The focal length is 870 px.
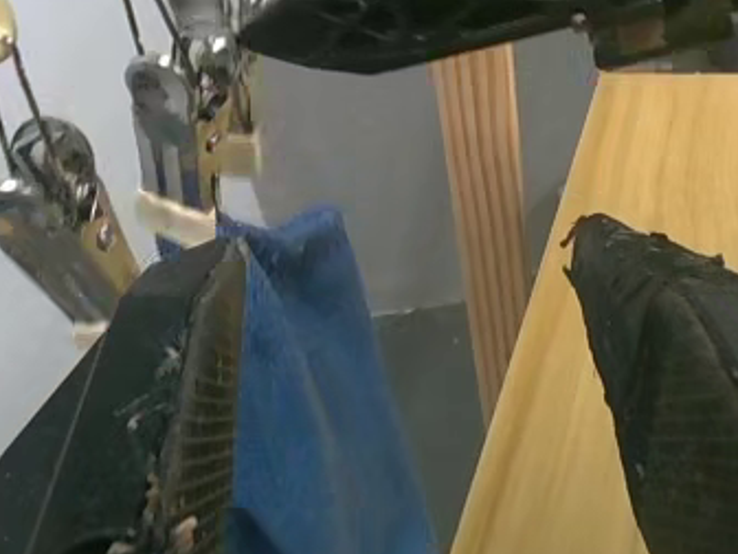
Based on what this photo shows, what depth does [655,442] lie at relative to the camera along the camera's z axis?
0.082 meters

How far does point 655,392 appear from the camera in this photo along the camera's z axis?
3.19 inches

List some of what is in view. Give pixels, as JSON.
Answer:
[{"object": "hanging blue sock", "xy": [315, 475]}]

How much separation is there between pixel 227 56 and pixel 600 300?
107mm

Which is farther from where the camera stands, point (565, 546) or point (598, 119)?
point (598, 119)

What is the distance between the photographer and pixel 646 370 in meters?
0.083

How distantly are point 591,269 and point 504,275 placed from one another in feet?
1.538

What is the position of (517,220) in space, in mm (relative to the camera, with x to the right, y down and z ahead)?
(91, -35, 533)

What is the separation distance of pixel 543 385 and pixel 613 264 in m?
0.288

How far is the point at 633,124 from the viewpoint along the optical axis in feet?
1.681

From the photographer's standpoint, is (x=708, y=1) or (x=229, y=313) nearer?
(x=229, y=313)

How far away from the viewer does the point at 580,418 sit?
1.165ft

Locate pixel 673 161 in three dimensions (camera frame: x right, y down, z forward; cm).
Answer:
(16.9, -6.4, 47.8)

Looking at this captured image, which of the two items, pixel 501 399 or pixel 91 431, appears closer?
pixel 91 431

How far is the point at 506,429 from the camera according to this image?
357 mm

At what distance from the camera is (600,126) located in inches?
20.35

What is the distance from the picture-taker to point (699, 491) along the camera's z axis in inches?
2.88

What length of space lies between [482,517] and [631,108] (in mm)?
300
